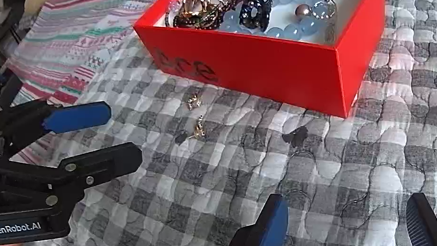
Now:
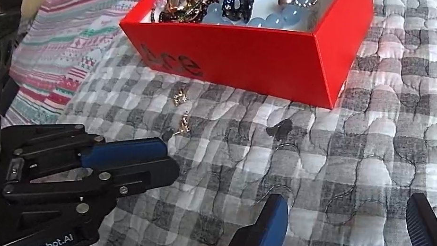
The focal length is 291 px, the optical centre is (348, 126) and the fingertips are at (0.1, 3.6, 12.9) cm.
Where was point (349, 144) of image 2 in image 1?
[363, 152]
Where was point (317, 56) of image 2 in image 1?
[336, 68]
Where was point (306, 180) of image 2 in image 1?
[322, 185]
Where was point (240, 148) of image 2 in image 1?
[256, 154]
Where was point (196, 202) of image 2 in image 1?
[213, 205]
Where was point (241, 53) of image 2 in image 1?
[258, 62]
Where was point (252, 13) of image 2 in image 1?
[269, 23]
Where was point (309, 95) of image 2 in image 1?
[324, 104]
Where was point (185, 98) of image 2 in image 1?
[200, 103]
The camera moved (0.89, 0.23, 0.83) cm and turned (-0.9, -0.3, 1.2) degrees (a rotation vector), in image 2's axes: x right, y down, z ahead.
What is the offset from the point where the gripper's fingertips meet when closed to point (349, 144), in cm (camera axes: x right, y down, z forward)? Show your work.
In image 1: (363, 152)
Lens distortion: small
Without the rotation = (363, 152) rotated by (0.9, 0.3, -1.2) degrees = (365, 147)
Shift in x = 365 - 349 = 16 px
Pixels from centre = 365 - 348 = 17 px
Depth = (focal length * move right - pixels from centre * move ahead) / shift = (291 * 0.89 - 17 * 0.83) / 16 = (258.99 - 14.11) / 16 = 244.88 / 16 = 15.3 cm
Right of the camera = (x - centre x) * depth / focal length = (349 - 348) * 15.3 / 291 = 0.1 cm
Down from the camera = (y - centre y) * depth / focal length = (144 - 126) * 15.3 / 291 = 0.9 cm
Offset = (right, down, depth) - fingertips = (0.1, 0.9, 15.3) - (0.1, 3.6, 12.9) = (0.0, -2.7, 2.4) cm
Would closing now pinch that exact spot? no
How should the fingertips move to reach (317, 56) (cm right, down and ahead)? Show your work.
In image 1: (336, 68)
Lens distortion: small
Without the rotation = (336, 68) rotated by (0.9, 0.3, -1.2) degrees = (336, 63)
Shift in x = 336 - 317 = 19 px
Pixels from centre = 336 - 348 = -12 px
Depth = (focal length * move right - pixels from centre * move ahead) / shift = (291 * 0.89 - (-12) * 0.83) / 19 = (258.99 - (-9.96)) / 19 = 268.95 / 19 = 14.2 cm
Right of the camera = (x - centre x) * depth / focal length = (317 - 348) * 14.2 / 291 = -1.5 cm
Down from the camera = (y - centre y) * depth / focal length = (56 - 126) * 14.2 / 291 = -3.4 cm
Offset = (right, down, depth) - fingertips = (-1.5, -3.4, 14.2) - (0.1, 3.6, 12.9) = (-1.6, -7.0, 1.3) cm
Would closing now pinch that exact spot? no
